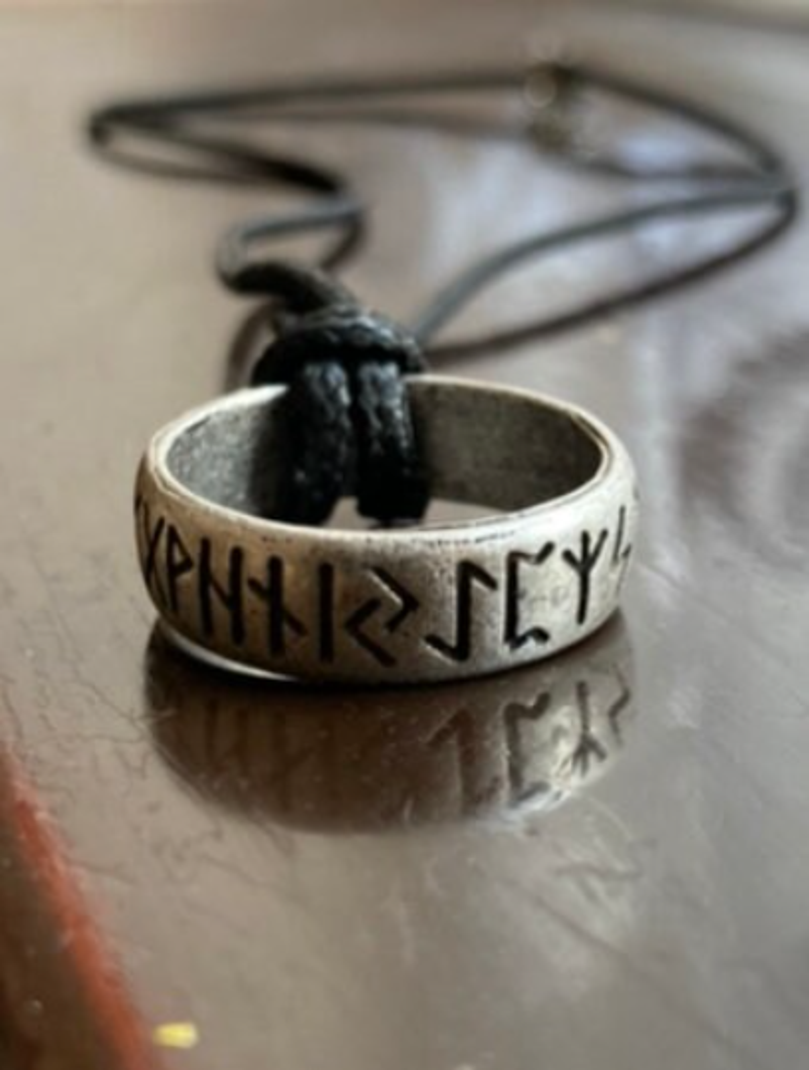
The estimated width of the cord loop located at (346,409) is 7 mm.
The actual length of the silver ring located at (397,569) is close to 22 mm.
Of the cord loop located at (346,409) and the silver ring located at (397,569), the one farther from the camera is the cord loop.
